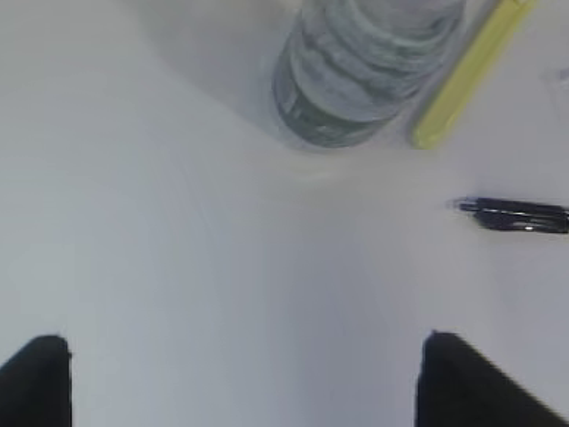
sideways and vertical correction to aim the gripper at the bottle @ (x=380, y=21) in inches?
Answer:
1.7 inches right / 1.7 inches up
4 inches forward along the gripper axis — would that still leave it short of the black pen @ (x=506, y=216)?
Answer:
yes
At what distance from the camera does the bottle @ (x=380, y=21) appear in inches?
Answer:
approximately 9.1 inches
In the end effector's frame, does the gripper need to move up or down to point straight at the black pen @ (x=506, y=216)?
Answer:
down
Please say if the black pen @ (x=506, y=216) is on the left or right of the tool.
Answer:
right
